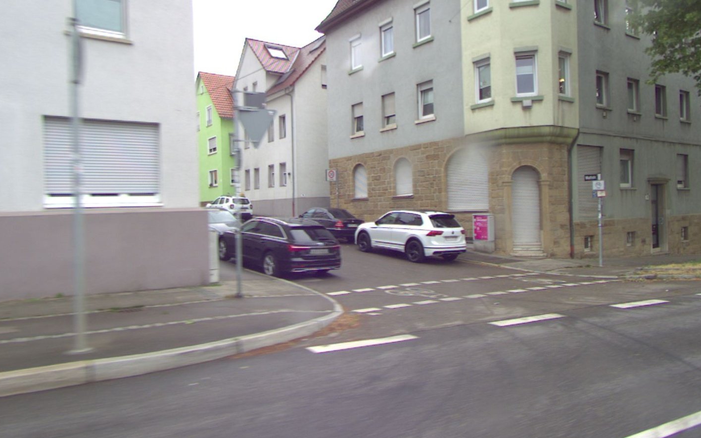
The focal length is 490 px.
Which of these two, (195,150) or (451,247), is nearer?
(195,150)

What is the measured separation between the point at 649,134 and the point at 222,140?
29596 mm

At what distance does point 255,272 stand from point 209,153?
31573 mm

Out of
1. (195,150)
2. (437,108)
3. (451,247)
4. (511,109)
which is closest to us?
(195,150)

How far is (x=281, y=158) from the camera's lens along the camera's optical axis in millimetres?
31077

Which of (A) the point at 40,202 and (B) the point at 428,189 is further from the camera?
(B) the point at 428,189

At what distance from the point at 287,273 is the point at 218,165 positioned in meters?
29.3

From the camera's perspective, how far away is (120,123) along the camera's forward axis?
9483 mm

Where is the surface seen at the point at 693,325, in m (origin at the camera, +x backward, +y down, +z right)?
(-7.16, 1.41, 4.70)

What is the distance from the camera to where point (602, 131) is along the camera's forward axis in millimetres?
20563

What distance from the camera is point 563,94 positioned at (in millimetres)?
17871

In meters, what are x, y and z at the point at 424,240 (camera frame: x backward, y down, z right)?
(-15.95, 0.67, 2.36)

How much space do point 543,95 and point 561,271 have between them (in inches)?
257

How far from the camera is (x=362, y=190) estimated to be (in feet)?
82.6

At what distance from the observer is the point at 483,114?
18.2 metres

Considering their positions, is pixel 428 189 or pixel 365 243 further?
pixel 428 189

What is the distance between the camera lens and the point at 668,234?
79.3 ft

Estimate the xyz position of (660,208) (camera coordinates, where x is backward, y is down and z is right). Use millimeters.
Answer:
(-23725, -460, 14255)

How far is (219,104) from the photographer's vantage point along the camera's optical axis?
131ft

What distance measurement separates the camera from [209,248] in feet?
35.1

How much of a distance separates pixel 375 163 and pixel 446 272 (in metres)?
11.3

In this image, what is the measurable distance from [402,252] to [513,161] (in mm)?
5187

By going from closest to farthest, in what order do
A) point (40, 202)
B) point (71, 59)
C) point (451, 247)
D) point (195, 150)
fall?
point (71, 59)
point (40, 202)
point (195, 150)
point (451, 247)
